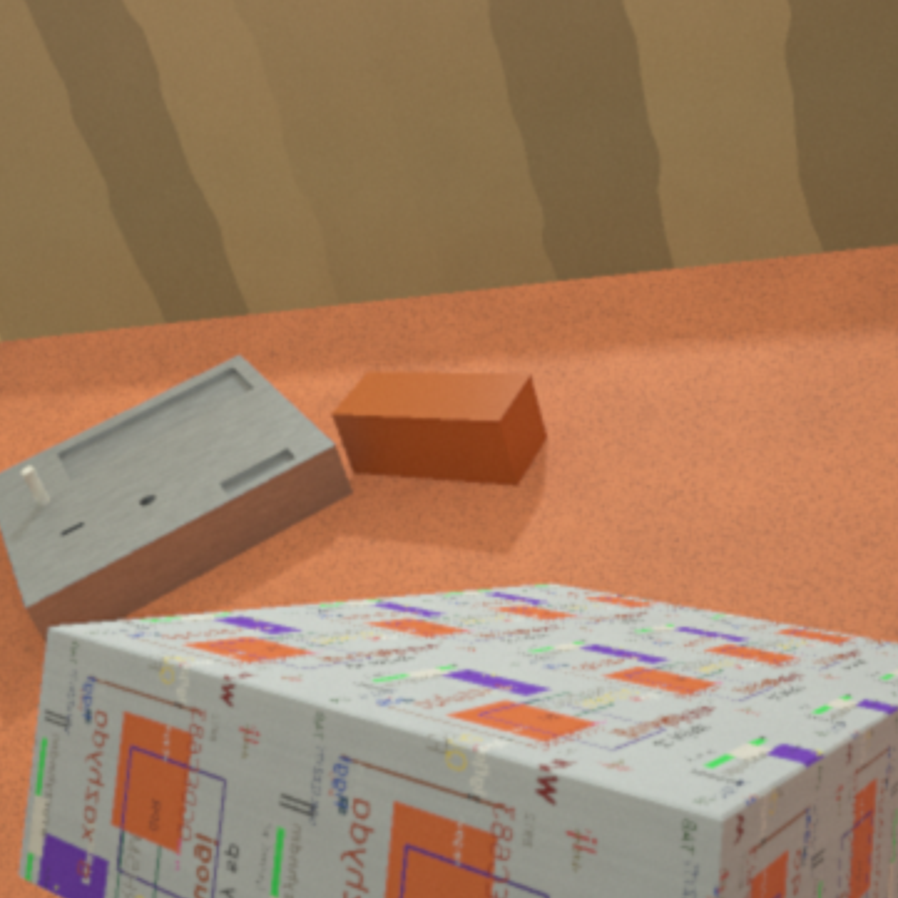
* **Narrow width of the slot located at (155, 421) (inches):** 1.5 inches
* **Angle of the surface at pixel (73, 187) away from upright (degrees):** 0°
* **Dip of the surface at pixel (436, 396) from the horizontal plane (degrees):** 0°
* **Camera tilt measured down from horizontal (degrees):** 32°
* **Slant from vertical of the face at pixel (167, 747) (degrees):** 39°
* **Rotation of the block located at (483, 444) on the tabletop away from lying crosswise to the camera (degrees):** 26°
